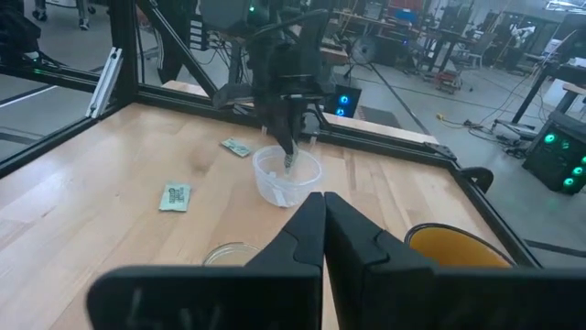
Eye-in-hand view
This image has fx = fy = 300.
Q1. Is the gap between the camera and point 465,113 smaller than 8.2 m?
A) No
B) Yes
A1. B)

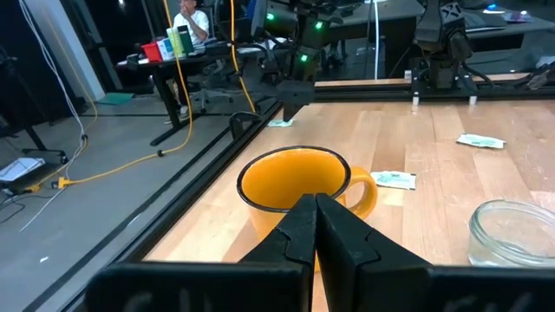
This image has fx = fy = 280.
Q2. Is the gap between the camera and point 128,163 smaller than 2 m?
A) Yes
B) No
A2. B)

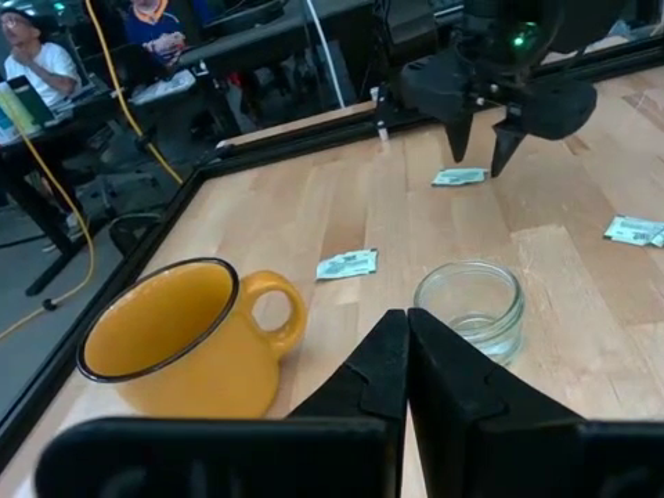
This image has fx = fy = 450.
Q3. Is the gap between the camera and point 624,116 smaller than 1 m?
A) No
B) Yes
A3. B)

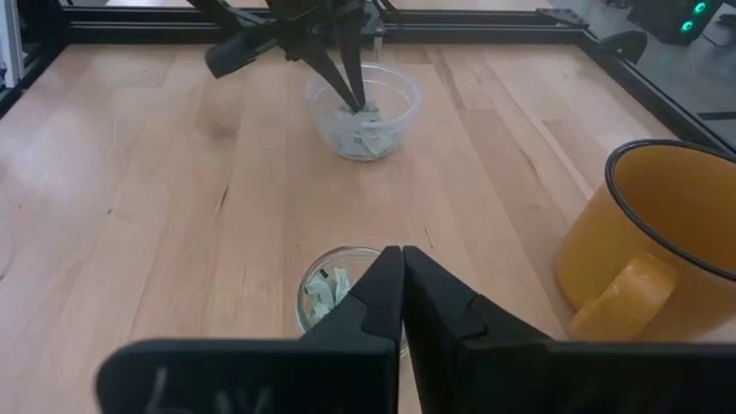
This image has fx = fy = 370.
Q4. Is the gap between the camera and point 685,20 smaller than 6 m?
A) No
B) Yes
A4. B)

